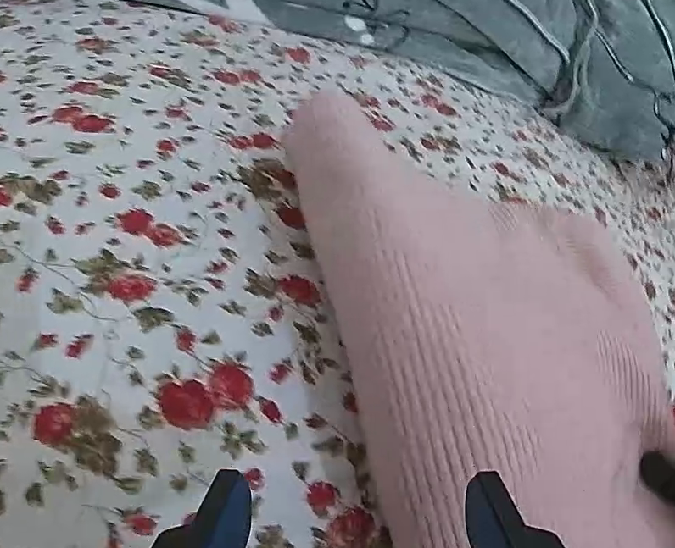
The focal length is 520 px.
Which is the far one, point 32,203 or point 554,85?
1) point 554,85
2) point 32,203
1) point 554,85
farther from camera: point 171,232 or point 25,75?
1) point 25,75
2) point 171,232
1) point 25,75
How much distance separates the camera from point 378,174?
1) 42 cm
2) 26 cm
2) 26 cm
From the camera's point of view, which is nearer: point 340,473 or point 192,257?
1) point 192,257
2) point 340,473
2) point 340,473
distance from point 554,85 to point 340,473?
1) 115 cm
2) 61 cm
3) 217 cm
2) 61 cm
